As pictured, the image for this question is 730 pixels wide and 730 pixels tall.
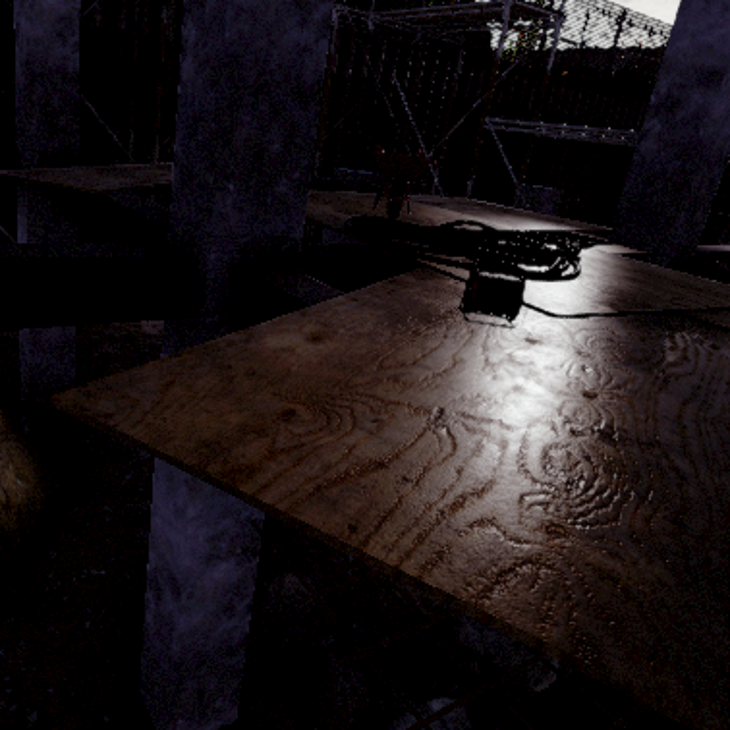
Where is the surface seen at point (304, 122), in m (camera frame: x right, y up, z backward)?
(-0.35, 1.37, -3.41)

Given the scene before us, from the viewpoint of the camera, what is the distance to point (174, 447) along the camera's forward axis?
1.47 m

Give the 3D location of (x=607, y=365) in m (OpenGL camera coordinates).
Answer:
(0.97, 0.00, -2.70)

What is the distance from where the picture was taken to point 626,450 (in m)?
1.94

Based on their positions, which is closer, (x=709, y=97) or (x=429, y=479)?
(x=429, y=479)

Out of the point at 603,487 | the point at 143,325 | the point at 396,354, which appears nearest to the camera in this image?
the point at 603,487

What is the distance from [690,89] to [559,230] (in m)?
1.79

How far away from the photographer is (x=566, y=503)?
5.21 ft

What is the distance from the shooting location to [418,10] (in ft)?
41.7

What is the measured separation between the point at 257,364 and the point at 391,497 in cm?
79

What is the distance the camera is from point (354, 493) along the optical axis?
4.72 feet

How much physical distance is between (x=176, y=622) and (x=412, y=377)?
3.14 metres

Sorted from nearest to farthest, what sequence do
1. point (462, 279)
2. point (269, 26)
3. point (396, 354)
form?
1. point (396, 354)
2. point (269, 26)
3. point (462, 279)

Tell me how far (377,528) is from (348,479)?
0.60ft

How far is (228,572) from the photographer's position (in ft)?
14.4

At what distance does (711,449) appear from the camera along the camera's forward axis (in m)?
2.07

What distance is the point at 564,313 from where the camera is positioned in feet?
10.4

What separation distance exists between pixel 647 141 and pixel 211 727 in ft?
22.1

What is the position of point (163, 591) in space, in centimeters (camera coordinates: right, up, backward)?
(-149, -167, -446)

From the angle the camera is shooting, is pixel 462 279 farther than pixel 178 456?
Yes

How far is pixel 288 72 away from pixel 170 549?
319 cm

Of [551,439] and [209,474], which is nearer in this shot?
[209,474]

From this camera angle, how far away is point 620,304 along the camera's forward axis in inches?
142
